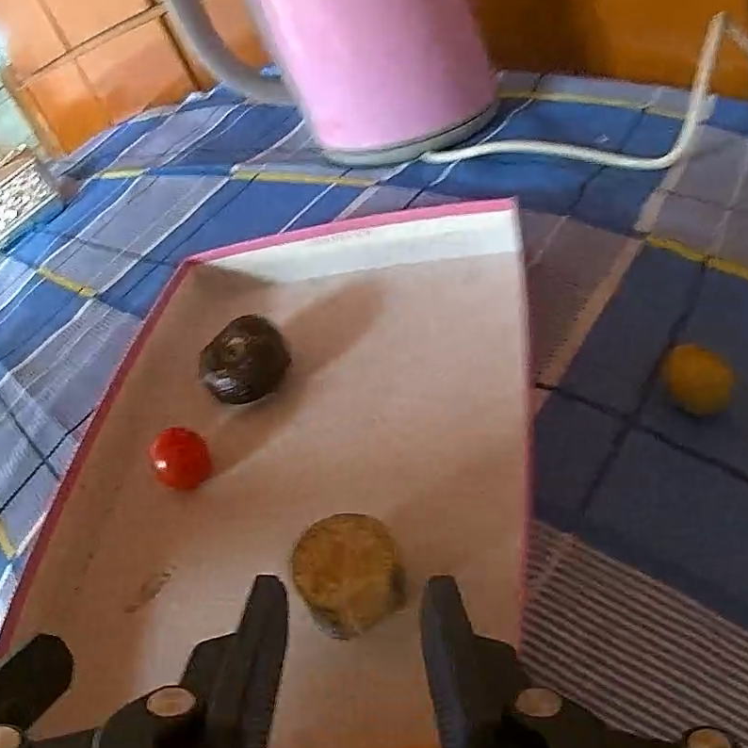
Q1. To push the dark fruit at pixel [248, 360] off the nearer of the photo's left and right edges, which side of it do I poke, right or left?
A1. Right

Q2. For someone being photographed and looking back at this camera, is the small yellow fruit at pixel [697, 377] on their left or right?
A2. Left

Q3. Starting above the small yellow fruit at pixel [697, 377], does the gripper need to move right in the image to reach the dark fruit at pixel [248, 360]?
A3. No

